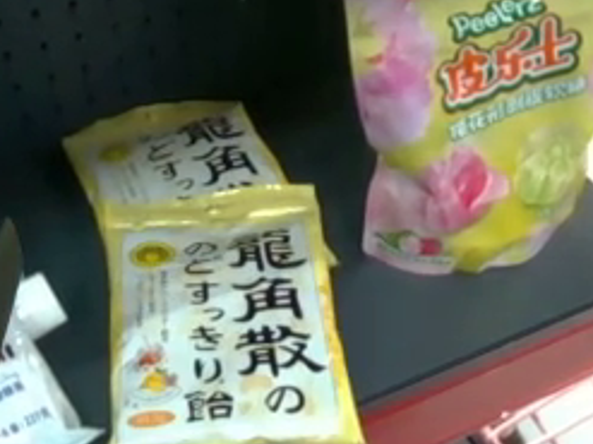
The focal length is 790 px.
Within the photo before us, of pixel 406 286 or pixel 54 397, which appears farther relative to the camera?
pixel 406 286

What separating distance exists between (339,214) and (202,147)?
10.6cm

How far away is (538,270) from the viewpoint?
19.77 inches

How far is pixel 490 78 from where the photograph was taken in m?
0.44

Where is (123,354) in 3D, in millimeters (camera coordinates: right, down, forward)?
(-93, 72, 416)

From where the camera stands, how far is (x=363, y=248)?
50.7cm

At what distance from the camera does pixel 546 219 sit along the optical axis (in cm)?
49.4

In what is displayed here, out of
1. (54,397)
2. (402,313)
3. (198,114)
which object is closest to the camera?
(54,397)

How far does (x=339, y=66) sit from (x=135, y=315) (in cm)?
30.1

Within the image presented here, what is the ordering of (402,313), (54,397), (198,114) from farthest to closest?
(198,114) → (402,313) → (54,397)

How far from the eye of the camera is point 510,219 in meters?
0.48

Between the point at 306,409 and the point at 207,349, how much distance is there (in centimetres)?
6.3

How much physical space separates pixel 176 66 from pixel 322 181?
14.0 cm

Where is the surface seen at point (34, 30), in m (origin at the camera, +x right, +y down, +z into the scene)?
(-0.172, -0.124, 0.520)

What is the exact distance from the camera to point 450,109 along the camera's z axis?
43.5cm

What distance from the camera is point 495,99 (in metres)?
0.44

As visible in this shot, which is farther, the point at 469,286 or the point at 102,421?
the point at 469,286

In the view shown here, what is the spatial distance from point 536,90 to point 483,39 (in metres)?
0.05

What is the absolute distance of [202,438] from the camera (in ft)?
1.25

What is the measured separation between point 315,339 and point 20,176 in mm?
262

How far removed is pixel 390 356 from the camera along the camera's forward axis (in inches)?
17.72

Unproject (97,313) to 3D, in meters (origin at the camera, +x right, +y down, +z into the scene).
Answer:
(-0.117, 0.054, 0.455)

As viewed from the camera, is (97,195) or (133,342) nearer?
(133,342)
